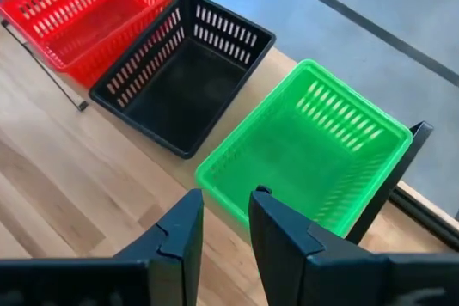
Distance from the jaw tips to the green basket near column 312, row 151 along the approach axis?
Approx. 6.9 in.
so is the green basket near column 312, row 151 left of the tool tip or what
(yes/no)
No.
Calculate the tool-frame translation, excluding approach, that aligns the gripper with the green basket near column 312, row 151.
Right: 4.2 in; down: 1.8 in.
